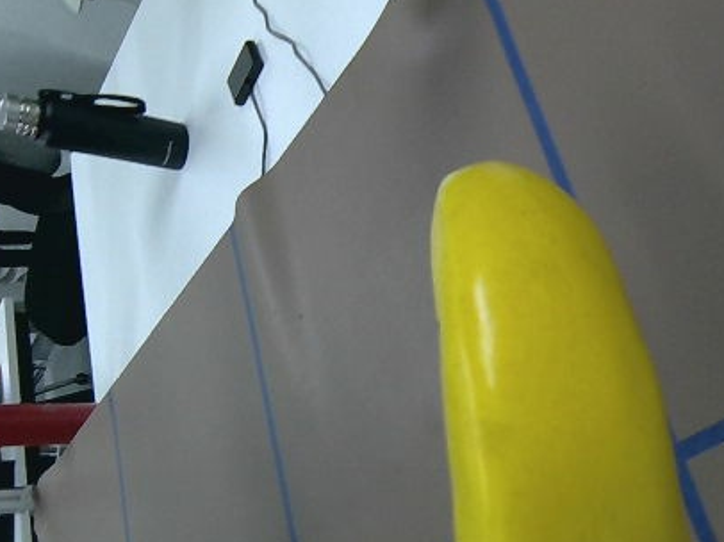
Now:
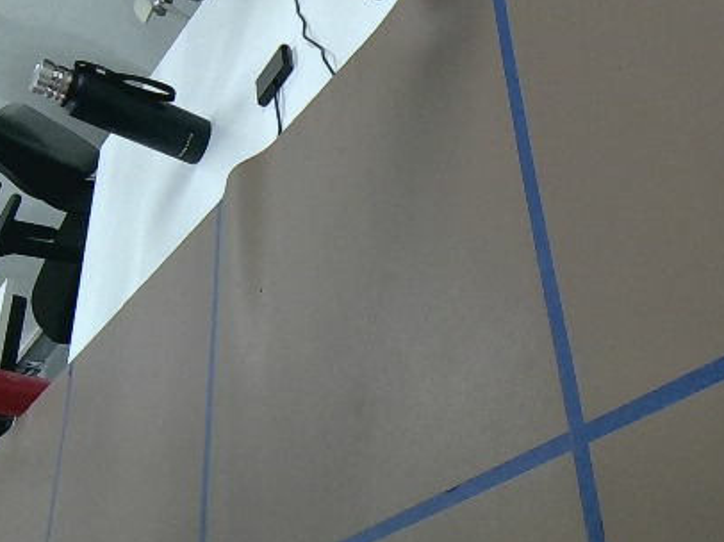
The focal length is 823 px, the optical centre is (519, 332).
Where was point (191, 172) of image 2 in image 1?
[177, 178]
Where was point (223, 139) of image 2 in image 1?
[205, 143]
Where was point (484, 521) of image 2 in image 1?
hidden
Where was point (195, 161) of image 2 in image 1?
[179, 167]
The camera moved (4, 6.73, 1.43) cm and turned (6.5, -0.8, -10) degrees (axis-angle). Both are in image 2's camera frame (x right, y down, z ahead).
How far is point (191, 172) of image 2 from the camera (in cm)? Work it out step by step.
Same point in image 1: (177, 178)
Lens distortion: small
Without the rotation = (177, 178) rotated by (-6.5, 0.8, 10) degrees = (220, 219)
Parallax in y = 219 - 172 = 47 px
Pixels from centre = 219 - 332 = -113 px
Depth = (focal length * move down - pixels from centre * move ahead) / parallax = (823 * 6.73 - (-113) * 1.43) / 47 = (5538.79 - (-161.59)) / 47 = 5700.38 / 47 = 121.3 cm
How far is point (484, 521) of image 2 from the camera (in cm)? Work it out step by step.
Same point in image 1: hidden, so can't triangulate
Estimated depth ≈ 43.2 cm
